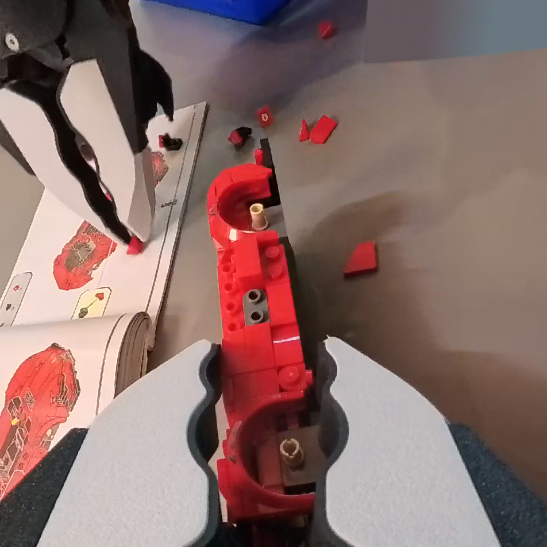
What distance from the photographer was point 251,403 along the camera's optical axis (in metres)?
0.123

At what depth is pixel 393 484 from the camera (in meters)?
0.074

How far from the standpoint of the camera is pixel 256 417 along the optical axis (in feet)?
0.393

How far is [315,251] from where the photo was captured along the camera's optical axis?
0.240 meters

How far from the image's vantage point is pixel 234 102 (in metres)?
0.345

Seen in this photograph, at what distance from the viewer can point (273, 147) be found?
0.989ft

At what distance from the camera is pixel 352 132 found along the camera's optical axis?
0.935 feet

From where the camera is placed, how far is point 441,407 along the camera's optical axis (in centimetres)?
17.0

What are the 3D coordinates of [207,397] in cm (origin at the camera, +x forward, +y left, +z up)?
(9.9, 1.5, -2.8)

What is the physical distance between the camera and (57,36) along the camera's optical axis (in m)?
0.219
